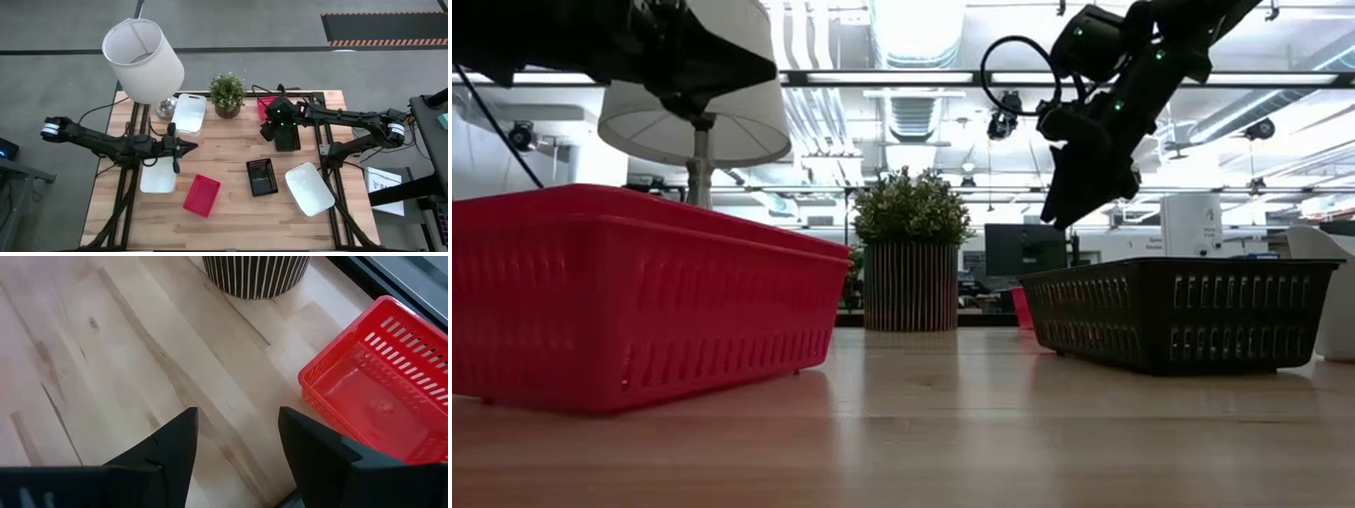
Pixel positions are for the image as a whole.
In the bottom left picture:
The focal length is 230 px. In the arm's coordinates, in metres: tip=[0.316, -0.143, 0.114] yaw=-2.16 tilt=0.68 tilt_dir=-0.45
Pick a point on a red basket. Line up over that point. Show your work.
Red basket: pixel (375, 385)
Where the gripper would land: (246, 438)
Offset right in the picture ≈ 0.131 m
Offset up in the picture ≈ 0.051 m
Picture right, in the arm's axes = (cos(yaw), sin(yaw)) = (cos(-2.16), sin(-2.16)) = (-0.556, -0.831)
Picture up, in the arm's axes = (-sin(yaw), cos(yaw)) = (0.831, -0.556)
Move = offset right × picture right + offset up × picture up = 0.131 × (-0.556, -0.831) + 0.051 × (0.831, -0.556) = (-0.030, -0.137) m
New position = tip + move = (0.316, -0.143) + (-0.030, -0.137) = (0.286, -0.280) m
Distance to move = √((-0.030)² + (-0.137)²) = 0.140 m
Lined up before the move (within 0.02 m)? 0.140 ≥ 0.02, so no
